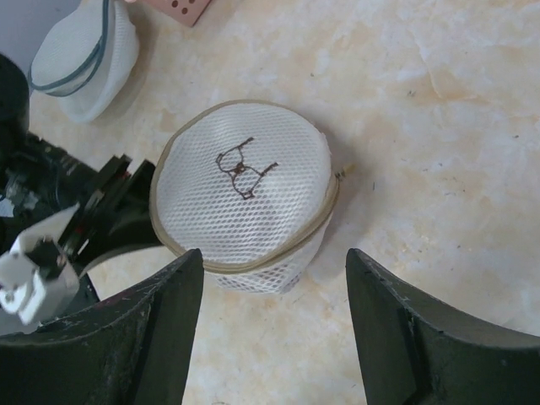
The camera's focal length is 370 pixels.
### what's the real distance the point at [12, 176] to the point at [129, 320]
27.3 cm

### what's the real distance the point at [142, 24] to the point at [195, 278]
49.8 cm

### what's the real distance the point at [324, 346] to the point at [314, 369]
2.4 cm

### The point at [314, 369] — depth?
32.6 cm

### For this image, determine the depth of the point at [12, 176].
28.8 cm

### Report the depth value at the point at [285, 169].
28.1 cm

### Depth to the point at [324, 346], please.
32.3 cm

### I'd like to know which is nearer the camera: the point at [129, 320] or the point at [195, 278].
The point at [129, 320]

